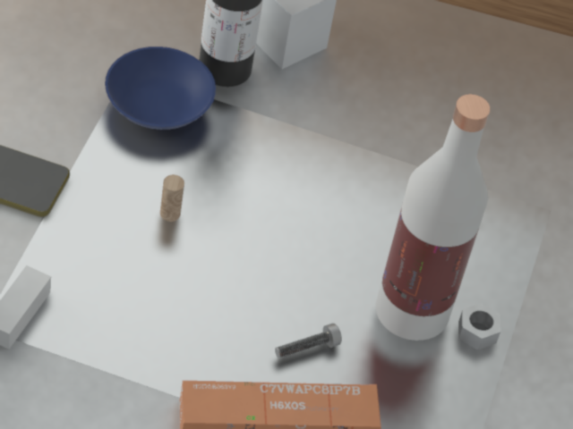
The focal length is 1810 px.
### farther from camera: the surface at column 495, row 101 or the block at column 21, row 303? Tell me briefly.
The farther one is the surface at column 495, row 101.

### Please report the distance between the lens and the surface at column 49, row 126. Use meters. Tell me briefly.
Depth: 1.92 metres.

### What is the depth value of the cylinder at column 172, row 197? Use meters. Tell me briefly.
That's 1.83 metres.

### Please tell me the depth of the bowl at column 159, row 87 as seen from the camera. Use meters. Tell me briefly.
The camera is 1.97 metres from the bowl at column 159, row 87.

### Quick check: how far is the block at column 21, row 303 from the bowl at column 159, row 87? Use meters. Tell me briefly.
Roughly 0.35 metres.

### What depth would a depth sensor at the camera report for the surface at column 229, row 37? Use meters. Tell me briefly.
1.93 metres.

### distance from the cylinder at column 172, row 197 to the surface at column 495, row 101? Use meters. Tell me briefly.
I get 0.42 metres.

